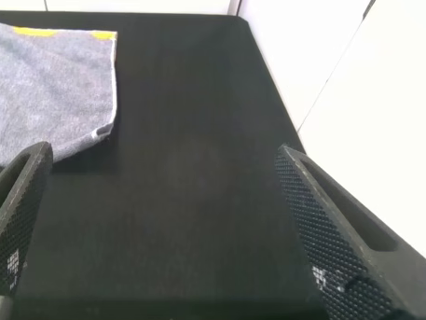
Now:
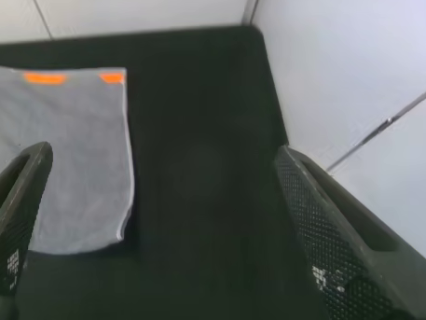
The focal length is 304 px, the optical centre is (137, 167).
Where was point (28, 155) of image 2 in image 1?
on the gripper
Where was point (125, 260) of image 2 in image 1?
[97, 176]
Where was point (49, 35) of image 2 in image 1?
[45, 7]
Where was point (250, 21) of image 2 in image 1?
[236, 13]
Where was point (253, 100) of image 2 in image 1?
[240, 61]
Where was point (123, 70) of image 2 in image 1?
[114, 32]
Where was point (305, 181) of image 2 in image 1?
on the gripper
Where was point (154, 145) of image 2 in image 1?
[140, 84]
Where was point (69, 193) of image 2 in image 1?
[41, 113]
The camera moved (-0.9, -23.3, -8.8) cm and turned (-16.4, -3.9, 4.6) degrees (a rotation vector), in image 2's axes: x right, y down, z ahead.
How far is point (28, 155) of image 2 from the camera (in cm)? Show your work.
In image 1: it moves with the camera, so can't triangulate
Depth ≈ 11.2 cm
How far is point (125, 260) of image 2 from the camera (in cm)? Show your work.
In image 1: (97, 176)
Lens distortion: small
With the camera's turn undone = (97, 176) rotated by (16.4, 3.9, -4.6) degrees = (114, 90)
Parallax in y = 90 - 260 = -170 px
Pixels from centre = 90 - 167 = -77 px
Depth = (focal length × move down - pixels from centre × move ahead) / parallax = (304 × (-23.3) - (-77) × (-8.8)) / (-170) = (-7083.2 - 677.6) / (-170) = -7760.8 / (-170) = 45.7 cm
